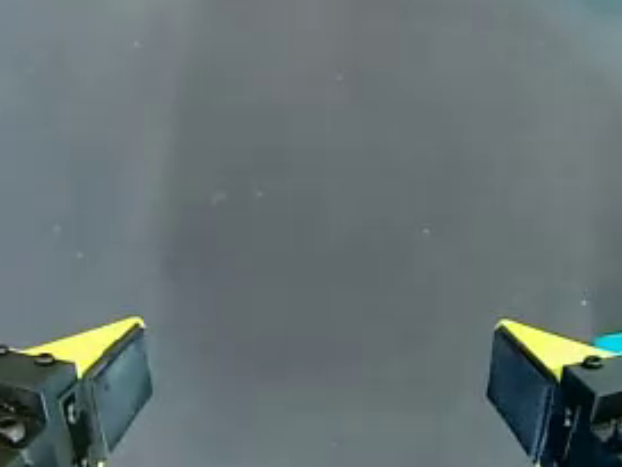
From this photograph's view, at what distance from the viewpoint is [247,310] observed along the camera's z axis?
32.4 centimetres

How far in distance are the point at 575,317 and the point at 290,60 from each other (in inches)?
12.28

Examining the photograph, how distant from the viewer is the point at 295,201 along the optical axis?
342 mm

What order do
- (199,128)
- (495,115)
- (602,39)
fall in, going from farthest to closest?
(602,39), (495,115), (199,128)

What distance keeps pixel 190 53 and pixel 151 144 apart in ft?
0.27

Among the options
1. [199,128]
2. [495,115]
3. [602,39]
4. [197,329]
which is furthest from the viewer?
[602,39]

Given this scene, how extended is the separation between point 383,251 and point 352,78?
13.9 cm

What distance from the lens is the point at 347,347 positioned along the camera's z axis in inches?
12.83

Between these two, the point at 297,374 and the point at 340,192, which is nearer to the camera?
the point at 297,374

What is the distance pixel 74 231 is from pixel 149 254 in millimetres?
61

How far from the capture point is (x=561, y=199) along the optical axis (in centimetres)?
36.3

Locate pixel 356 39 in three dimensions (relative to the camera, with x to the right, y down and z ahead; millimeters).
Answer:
(38, -159, 372)

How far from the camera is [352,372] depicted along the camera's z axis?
32.3 cm

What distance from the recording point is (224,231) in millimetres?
332

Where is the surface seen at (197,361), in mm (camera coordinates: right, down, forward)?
(-77, 89, 314)

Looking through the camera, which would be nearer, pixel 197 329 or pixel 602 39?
pixel 197 329

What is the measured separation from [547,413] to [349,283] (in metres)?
0.25

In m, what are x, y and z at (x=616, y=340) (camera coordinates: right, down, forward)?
(0.240, 0.095, 0.322)

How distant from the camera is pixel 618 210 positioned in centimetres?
36.7

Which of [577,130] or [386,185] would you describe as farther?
[577,130]

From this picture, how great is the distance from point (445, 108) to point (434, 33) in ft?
0.24

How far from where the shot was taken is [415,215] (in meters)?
0.35

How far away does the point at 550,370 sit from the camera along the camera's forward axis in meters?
0.09
